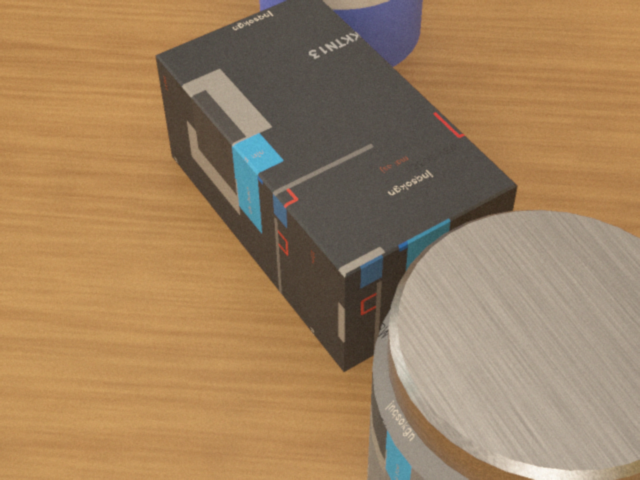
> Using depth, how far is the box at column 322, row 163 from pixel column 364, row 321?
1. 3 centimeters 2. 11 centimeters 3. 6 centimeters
3. 6 centimeters
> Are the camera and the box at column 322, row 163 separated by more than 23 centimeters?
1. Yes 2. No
1. Yes
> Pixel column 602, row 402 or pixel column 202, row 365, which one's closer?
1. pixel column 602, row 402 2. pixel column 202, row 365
1. pixel column 602, row 402
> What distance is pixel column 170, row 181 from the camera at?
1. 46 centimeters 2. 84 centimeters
1. 46 centimeters
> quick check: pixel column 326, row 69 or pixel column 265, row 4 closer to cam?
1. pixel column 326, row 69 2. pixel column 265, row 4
1. pixel column 326, row 69
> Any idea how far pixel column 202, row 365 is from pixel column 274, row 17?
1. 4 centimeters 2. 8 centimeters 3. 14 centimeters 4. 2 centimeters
3. 14 centimeters
